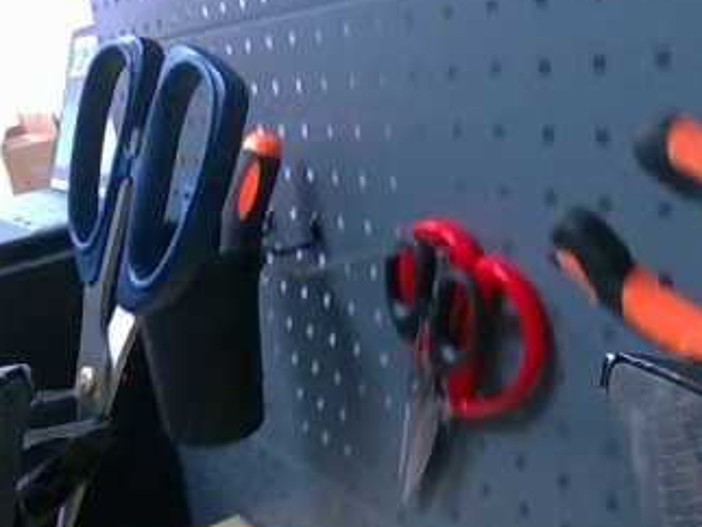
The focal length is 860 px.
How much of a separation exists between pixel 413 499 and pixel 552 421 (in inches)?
5.35

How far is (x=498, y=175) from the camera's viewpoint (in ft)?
1.16

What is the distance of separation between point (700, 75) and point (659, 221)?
0.05m

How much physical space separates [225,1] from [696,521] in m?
0.46

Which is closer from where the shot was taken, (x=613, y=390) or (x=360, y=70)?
(x=613, y=390)

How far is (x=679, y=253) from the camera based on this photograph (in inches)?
11.71

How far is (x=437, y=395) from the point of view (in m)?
0.41

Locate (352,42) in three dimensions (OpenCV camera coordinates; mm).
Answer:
(0, -103, 410)

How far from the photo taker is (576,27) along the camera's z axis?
0.31m

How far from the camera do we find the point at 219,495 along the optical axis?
736 millimetres

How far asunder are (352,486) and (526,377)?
0.694 feet

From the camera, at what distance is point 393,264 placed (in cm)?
40.5

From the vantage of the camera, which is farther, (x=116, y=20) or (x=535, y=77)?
(x=116, y=20)

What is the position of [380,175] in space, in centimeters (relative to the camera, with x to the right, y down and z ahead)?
(1.4, -4.2, 41.9)

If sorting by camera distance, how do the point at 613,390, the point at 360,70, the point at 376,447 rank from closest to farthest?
the point at 613,390, the point at 360,70, the point at 376,447

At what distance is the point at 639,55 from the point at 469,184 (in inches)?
3.78

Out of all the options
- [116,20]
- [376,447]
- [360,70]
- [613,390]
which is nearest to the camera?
[613,390]

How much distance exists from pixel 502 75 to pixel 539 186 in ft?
0.14

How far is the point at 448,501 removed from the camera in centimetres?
44.6

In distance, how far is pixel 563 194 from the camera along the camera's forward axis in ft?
1.09

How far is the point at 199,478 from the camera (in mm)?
764

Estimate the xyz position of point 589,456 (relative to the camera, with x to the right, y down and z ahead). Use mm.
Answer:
(95, 78, 354)

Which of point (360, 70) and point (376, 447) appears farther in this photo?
point (376, 447)
